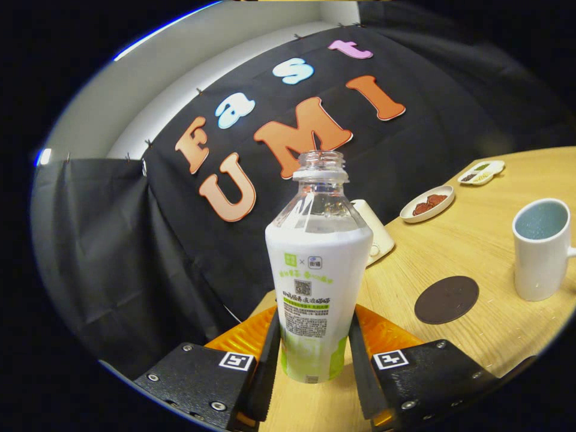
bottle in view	True
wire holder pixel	No wire holder in this image
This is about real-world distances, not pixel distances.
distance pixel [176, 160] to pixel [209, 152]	0.266 m
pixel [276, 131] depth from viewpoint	0.764 m
